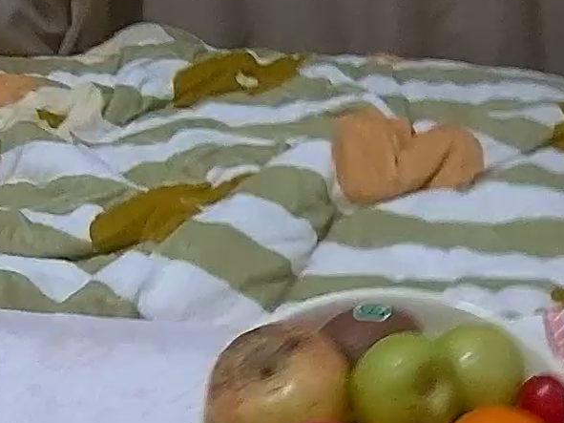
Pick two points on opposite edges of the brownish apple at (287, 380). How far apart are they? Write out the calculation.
Real size: about 7.5 cm
Endpoints: (204, 422), (342, 353)
Apparent size = sqrt((342 - 204)^2 + (422 - 353)^2) = 154 px
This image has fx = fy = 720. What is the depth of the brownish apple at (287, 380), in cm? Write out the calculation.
Depth = focal length * real size / apparent size = 720 * 7.5 / 154 = 35.1 cm
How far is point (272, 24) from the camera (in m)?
1.443
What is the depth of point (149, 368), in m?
0.428
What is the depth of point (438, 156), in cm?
95.5
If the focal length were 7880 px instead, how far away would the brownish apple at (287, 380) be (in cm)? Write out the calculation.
Depth = focal length * real size / apparent size = 7880 * 7.5 / 154 = 383.8 cm
